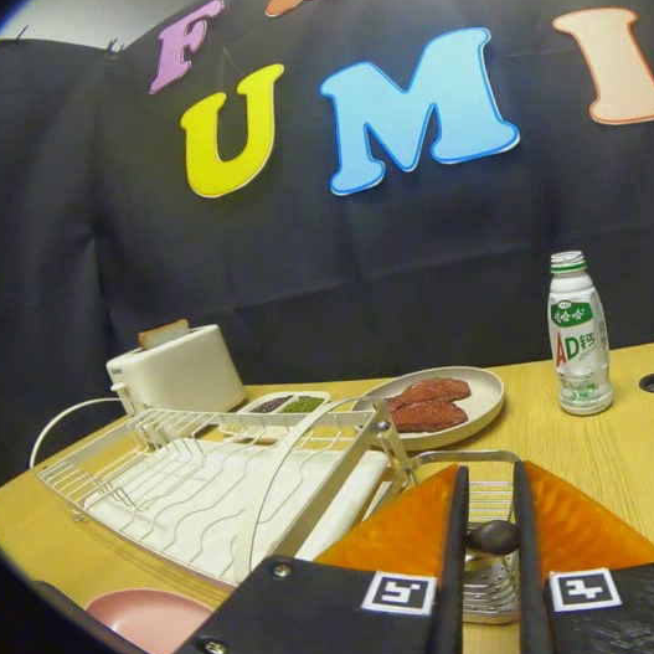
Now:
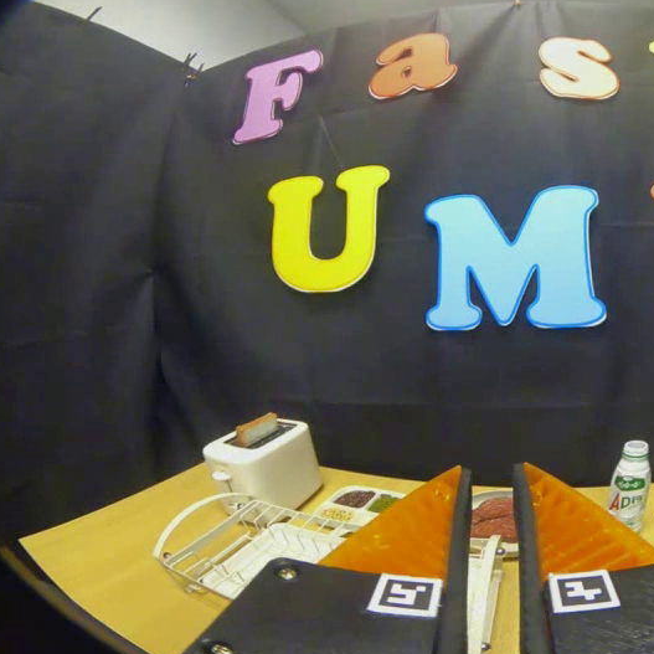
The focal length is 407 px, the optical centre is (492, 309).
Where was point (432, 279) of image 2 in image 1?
[333, 148]
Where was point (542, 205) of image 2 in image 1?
[434, 51]
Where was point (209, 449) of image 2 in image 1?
[110, 364]
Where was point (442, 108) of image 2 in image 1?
[332, 7]
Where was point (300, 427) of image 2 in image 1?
[209, 329]
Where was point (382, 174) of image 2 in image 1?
[277, 69]
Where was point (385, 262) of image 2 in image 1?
[286, 146]
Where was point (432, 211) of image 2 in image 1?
[327, 86]
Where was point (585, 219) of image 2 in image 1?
[478, 52]
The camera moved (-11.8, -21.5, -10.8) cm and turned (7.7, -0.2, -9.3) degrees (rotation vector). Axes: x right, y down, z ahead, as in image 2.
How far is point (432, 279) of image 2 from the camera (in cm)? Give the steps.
Match in image 1: (333, 148)
Lens distortion: too large to triangulate
Depth by eye: about 77.9 cm
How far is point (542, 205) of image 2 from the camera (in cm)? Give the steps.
Match in image 1: (434, 51)
Lens distortion: too large to triangulate
Depth by eye: about 74.6 cm
